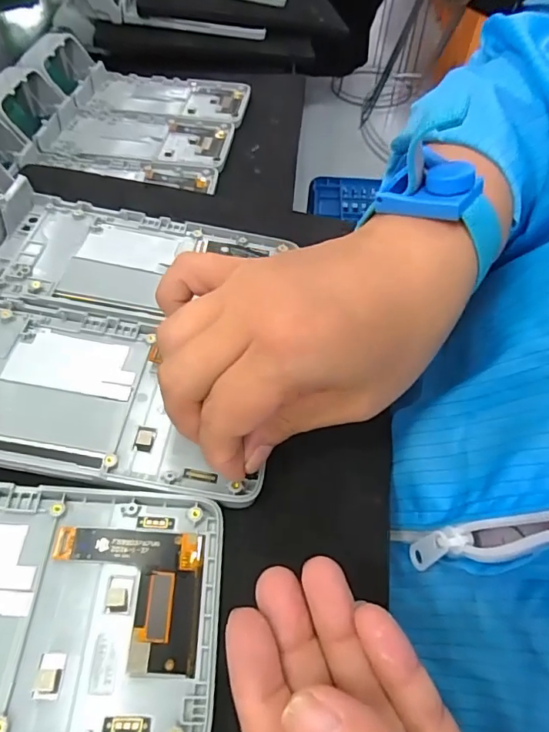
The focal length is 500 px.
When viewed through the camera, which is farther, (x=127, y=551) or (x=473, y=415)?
(x=473, y=415)

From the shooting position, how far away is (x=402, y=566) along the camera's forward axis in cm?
22.9

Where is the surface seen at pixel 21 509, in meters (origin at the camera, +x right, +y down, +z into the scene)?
(-0.093, 0.052, 0.181)

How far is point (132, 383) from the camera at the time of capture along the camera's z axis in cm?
22.2

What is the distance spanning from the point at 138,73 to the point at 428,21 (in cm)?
124.9

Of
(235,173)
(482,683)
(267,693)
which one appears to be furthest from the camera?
(235,173)

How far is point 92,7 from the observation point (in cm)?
55.0

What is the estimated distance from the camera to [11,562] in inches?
6.77

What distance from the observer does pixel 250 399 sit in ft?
0.52

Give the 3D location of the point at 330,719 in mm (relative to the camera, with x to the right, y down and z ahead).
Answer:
(13, 87, 127)

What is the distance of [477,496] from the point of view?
0.19 m

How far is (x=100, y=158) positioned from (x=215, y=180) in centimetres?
10.6

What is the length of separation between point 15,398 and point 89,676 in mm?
111

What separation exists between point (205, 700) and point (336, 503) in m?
0.08

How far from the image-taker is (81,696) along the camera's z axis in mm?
153

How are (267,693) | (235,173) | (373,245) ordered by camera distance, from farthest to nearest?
1. (235,173)
2. (373,245)
3. (267,693)

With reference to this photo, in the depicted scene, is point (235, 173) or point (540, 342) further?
point (235, 173)

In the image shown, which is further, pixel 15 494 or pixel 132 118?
pixel 132 118

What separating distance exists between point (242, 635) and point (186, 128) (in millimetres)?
454

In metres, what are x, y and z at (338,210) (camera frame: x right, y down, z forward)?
(0.121, -0.305, 0.976)

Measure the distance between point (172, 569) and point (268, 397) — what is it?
0.07 m

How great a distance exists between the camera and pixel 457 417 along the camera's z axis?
0.21m

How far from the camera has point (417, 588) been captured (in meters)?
0.22
